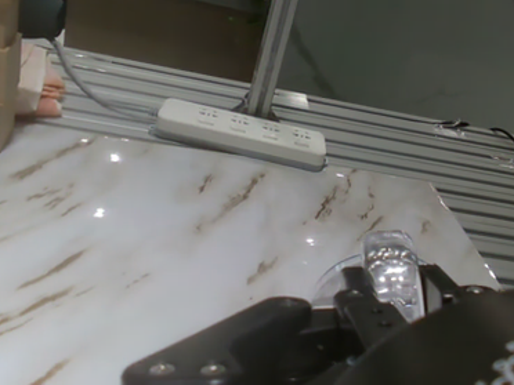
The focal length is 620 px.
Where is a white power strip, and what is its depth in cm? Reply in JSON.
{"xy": [217, 129], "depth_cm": 79.9}
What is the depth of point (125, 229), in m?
0.612
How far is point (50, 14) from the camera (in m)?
2.430
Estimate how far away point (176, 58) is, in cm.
222.7
